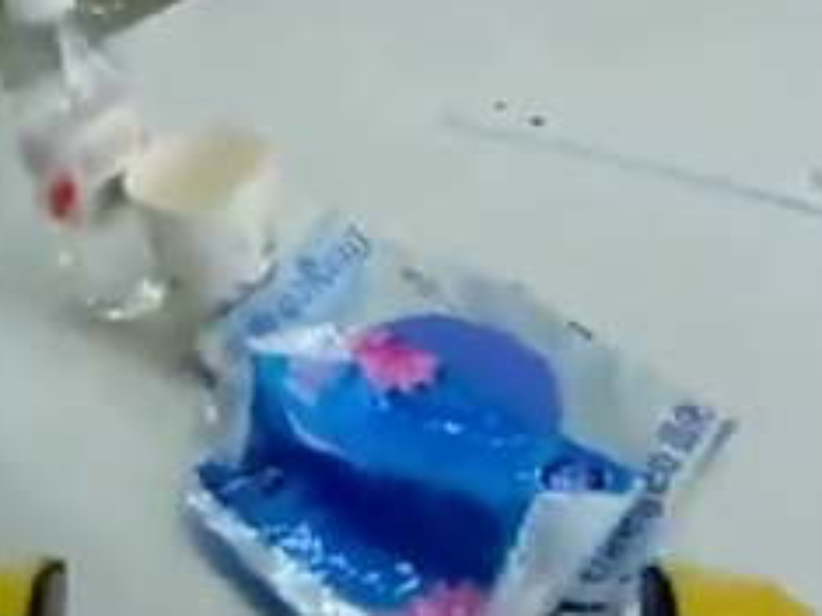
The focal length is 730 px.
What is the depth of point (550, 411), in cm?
27.4
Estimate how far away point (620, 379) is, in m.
0.277
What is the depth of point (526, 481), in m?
0.194
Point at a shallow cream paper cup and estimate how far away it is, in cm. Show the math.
Position in the image: (197, 187)
Edges: (151, 242), (276, 187)
Apparent size = sqrt((276 - 151)**2 + (242 - 187)**2) = 137 px
True size ~ 6.0 cm
Distance from the camera = focal length * true size / apparent size = 730 * 6.0 / 137 = 32.0 cm
